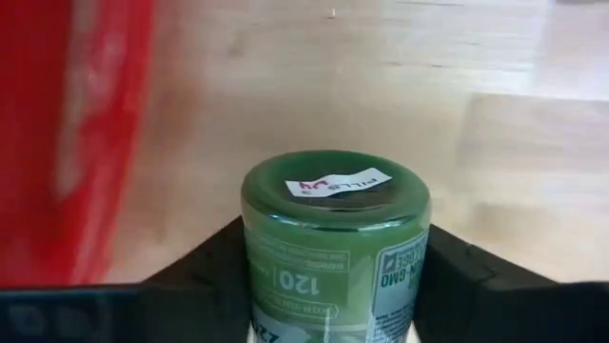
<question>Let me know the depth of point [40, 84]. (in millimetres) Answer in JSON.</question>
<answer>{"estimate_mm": 125}</answer>
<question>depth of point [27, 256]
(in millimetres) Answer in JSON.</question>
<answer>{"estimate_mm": 144}</answer>
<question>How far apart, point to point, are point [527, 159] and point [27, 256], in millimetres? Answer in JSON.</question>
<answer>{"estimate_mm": 227}</answer>
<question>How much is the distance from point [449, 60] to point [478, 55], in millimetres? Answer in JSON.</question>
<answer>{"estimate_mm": 10}</answer>
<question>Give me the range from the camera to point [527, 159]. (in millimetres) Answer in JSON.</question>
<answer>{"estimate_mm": 127}</answer>
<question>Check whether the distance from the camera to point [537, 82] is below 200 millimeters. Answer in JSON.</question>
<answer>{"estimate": true}</answer>
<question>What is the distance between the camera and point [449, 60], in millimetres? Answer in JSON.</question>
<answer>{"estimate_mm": 116}</answer>
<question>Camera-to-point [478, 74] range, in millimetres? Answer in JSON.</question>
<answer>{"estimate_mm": 117}</answer>
